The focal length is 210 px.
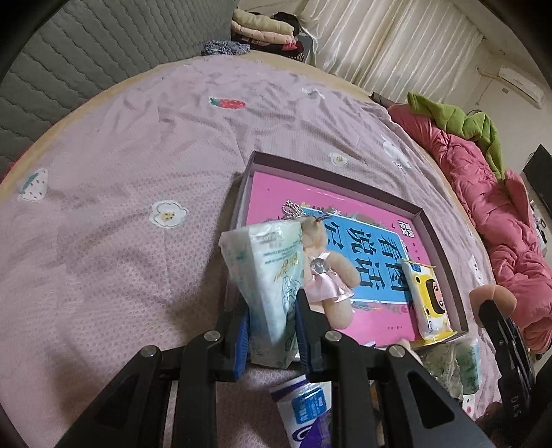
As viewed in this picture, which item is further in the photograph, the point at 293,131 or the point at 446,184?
the point at 446,184

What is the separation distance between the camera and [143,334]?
12.2cm

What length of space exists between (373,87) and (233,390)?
3.03m

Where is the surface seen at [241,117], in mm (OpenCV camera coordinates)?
(-58, -221, 331)

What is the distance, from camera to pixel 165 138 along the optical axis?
240mm

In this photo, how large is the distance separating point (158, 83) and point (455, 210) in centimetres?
85.5

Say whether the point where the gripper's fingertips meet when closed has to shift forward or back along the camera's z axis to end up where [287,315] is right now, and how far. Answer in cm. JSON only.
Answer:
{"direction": "back", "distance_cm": 3.1}

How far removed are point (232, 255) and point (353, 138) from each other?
45.4cm

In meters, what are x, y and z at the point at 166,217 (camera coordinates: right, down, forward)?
(-0.101, -0.021, 0.179)

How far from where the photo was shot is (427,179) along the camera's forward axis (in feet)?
1.59

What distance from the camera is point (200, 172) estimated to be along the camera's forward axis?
0.743 ft

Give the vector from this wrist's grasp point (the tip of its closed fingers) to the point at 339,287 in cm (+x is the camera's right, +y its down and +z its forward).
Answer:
(5.4, 0.3, 3.3)

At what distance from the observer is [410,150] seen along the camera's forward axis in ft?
1.71

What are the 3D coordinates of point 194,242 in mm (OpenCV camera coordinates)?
(-70, 2, 180)

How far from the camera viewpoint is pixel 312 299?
15.3 centimetres

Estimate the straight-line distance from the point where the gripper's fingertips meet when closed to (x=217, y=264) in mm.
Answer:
68

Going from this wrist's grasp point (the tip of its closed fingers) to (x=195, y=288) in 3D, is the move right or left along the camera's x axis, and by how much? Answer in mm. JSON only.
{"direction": "left", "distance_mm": 63}

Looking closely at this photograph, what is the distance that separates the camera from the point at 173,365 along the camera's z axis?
0.06 metres

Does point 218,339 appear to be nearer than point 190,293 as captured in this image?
Yes

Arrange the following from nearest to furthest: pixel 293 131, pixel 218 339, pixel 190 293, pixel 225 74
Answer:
pixel 218 339
pixel 190 293
pixel 293 131
pixel 225 74

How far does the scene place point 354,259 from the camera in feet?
0.74

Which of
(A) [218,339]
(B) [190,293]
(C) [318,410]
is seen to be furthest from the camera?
(B) [190,293]

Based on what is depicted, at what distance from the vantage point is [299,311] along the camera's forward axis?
96mm

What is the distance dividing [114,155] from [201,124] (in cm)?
14.4

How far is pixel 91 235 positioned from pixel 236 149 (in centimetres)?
21.7

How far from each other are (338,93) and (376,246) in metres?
0.74
